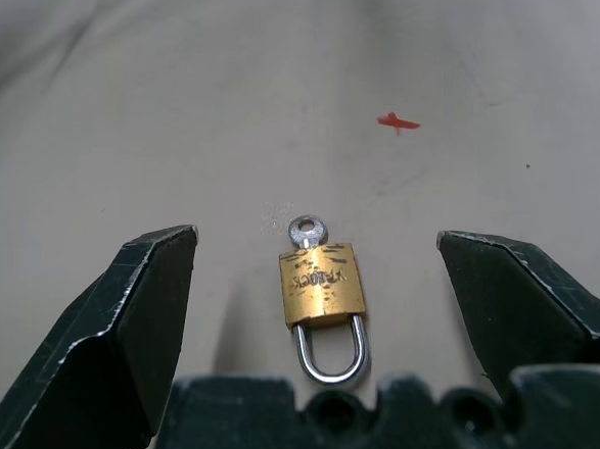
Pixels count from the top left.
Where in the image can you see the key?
<307, 231>
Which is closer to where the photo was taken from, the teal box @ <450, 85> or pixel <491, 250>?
Teal box not visible
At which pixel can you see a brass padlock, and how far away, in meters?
<321, 285>, 0.11 metres
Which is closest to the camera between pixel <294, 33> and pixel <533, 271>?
Pixel <533, 271>
